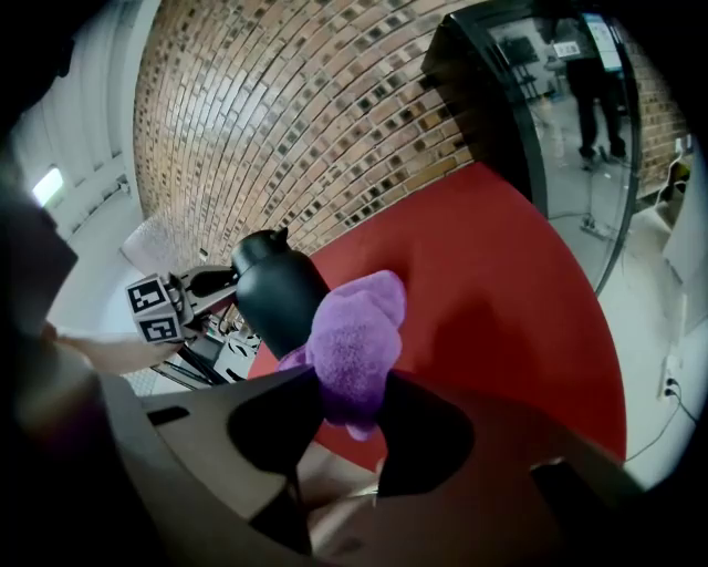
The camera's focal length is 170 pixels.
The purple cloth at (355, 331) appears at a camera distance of 8.7 cm.
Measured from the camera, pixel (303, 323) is 23.0 cm away.
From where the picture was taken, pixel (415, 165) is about 57.4 cm away.
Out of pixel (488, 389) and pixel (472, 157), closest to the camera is pixel (488, 389).
